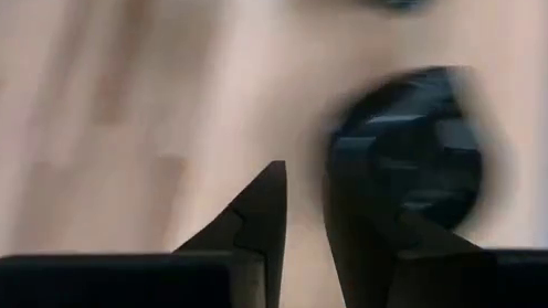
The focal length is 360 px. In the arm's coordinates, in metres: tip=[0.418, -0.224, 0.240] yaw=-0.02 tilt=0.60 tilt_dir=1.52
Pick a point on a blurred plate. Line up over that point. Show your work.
Blurred plate: at (406, 150)
Where the gripper would land: (280, 190)
Offset right in the image ≈ 0.057 m
Offset up in the image ≈ 0.015 m
Image right, in the arm's axes = (cos(yaw), sin(yaw)) = (cos(-0.02), sin(-0.02)) = (1.000, -0.020)
Image up, in the arm's axes = (-sin(yaw), cos(yaw)) = (0.020, 1.000)
Move = offset right × image right + offset up × image up = 0.057 × (1.000, -0.020) + 0.015 × (0.020, 1.000) = (0.057, 0.014) m
Target = tip + move = (0.418, -0.224) + (0.057, 0.014) = (0.475, -0.210) m
Distance to move = √(0.057² + 0.014²) = 0.059 m
Lined up before the move (within 0.02 m)? 0.059 ≥ 0.02, so no
